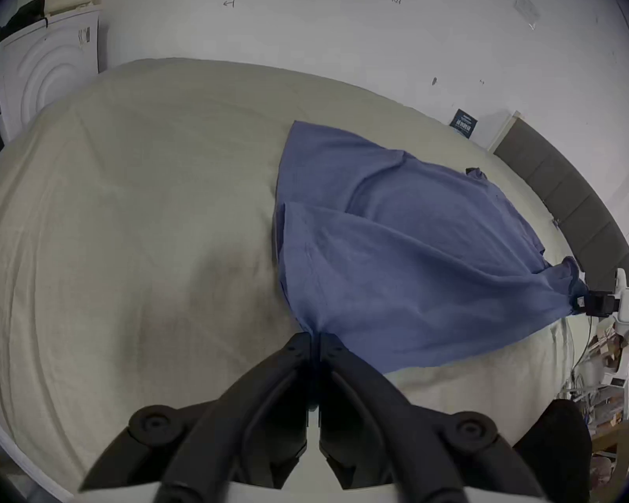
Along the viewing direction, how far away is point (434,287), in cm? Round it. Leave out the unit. 20
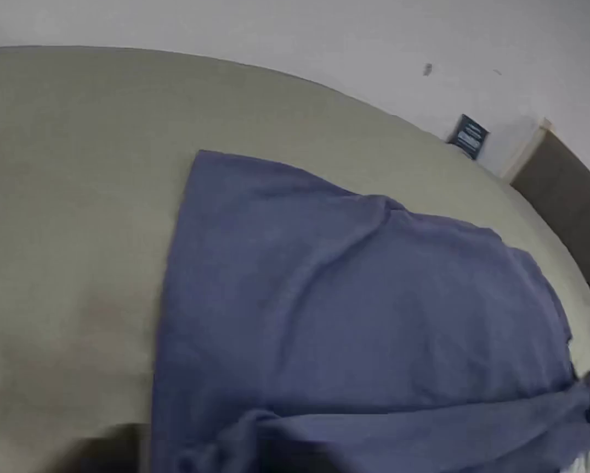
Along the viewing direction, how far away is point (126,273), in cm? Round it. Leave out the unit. 16
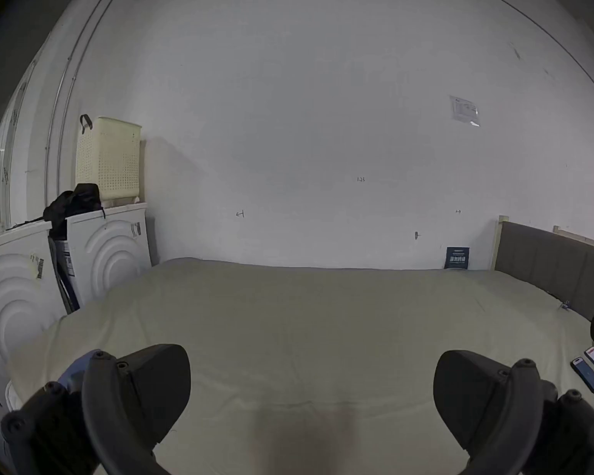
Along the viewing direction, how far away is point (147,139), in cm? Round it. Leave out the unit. 114
